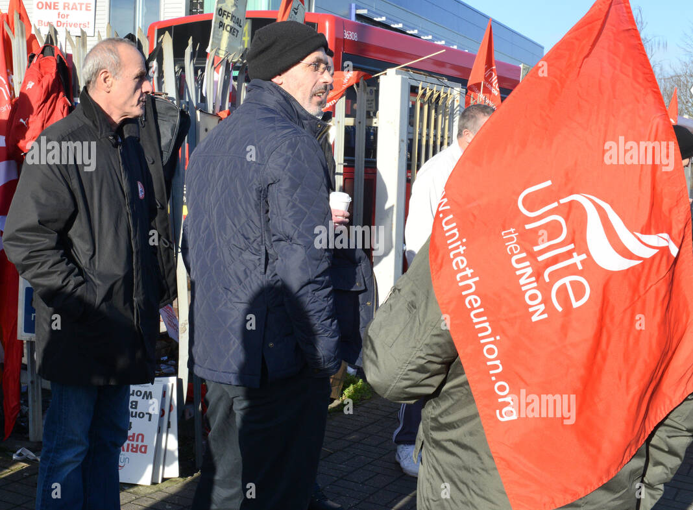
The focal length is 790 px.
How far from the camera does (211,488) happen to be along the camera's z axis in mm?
3029

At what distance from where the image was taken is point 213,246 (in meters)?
2.87

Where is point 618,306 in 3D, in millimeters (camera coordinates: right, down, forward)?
(618, 117, 1787)

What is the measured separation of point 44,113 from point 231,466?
106 inches

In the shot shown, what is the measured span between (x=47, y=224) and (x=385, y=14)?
2675 cm

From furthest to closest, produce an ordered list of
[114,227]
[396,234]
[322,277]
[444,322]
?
[396,234]
[114,227]
[322,277]
[444,322]

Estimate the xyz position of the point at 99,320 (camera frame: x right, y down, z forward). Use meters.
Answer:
(-0.99, 0.26, 3.15)

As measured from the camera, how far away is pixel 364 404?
6.50 meters

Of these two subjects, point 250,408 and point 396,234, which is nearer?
point 250,408

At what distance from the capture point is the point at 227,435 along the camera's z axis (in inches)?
118

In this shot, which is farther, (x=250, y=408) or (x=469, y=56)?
(x=469, y=56)

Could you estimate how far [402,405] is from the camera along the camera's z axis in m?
5.38

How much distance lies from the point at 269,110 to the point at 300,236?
56 centimetres

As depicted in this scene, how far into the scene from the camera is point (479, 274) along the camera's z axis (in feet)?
5.96

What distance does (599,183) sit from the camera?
179 cm

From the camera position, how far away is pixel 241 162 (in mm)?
2793

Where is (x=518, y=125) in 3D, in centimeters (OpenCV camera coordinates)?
(40, -30, 184)

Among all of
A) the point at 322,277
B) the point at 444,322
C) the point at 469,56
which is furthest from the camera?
the point at 469,56

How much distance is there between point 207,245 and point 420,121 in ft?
15.6

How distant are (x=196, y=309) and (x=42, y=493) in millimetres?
992

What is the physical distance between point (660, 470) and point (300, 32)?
1.99 metres

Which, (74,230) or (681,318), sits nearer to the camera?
(681,318)

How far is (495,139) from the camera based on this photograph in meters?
1.85
